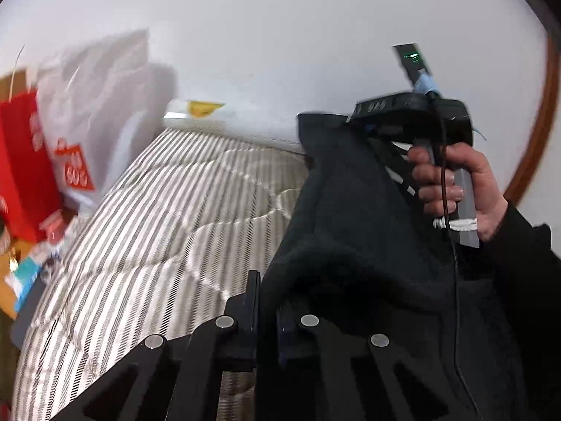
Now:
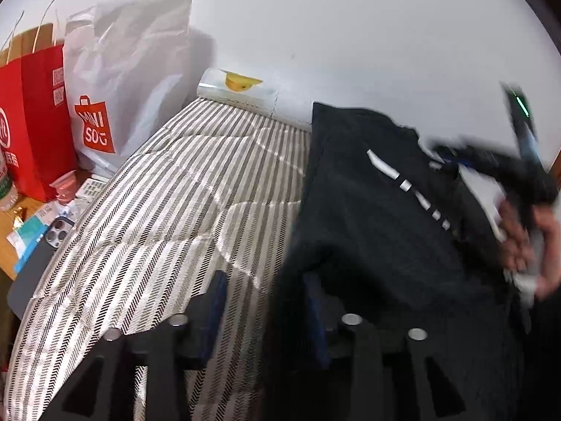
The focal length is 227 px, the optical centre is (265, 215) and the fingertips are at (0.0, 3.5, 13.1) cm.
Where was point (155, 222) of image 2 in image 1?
[130, 251]
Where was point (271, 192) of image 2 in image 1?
[236, 211]
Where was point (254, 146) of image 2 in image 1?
[219, 169]
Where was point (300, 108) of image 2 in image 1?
[263, 125]
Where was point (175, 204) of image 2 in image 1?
[148, 232]
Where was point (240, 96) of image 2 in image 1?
[204, 121]
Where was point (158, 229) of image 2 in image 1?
[133, 257]
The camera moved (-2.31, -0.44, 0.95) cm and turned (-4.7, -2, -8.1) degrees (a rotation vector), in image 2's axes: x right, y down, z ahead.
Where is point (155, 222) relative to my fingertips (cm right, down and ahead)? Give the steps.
In image 1: (130, 251)
Lens distortion: too large to triangulate
Depth ≈ 14.5 cm
Right of the camera ≈ -7.7 cm
Down from the camera ≈ 0.5 cm
Offset = (right, down, depth) − fingertips = (-7.7, 0.5, 14.5) − (0.0, 3.5, 13.1) = (-7.7, -3.0, 1.4) cm
Is that point where the fingertips would close? no
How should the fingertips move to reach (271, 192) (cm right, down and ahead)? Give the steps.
In image 1: (236, 211)
Lens distortion: small
Corrected for the turn = (236, 211) rotated by (4.7, 2, 8.1) degrees = (246, 189)
Shift in x = 246 − 271 = -25 px
Pixels from centre = 246 − 265 = -19 px
Depth = (focal length × move right − pixels from centre × move ahead) ÷ shift = (227 × (-2.31) − (-19) × 0.95) ÷ (-25) = (-524.37 − (-18.05)) ÷ (-25) = -506.32 ÷ (-25) = 20.3 cm
Right of the camera = (x − centre x) × depth ÷ focal length = (271 − 265) × 20.3 ÷ 227 = 0.5 cm
Down from the camera = (y − centre y) × depth ÷ focal length = (192 − 215) × 20.3 ÷ 227 = -2.1 cm
Offset = (right, down, depth) − fingertips = (0.5, -2.1, 20.3) − (0.0, 3.5, 13.1) = (0.5, -5.6, 7.2) cm
Is that point where the fingertips would close? no
